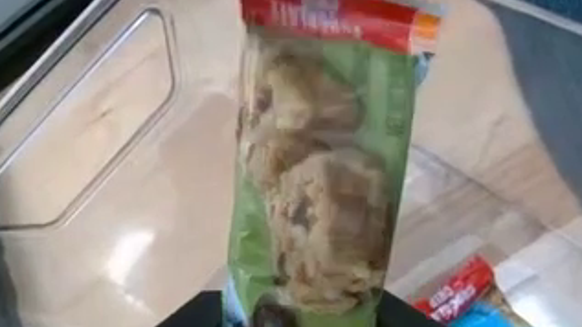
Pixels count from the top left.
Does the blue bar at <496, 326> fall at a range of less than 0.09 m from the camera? No.
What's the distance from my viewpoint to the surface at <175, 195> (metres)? 0.245
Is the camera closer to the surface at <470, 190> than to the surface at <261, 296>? No.
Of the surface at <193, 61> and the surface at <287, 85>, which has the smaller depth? surface at <287, 85>
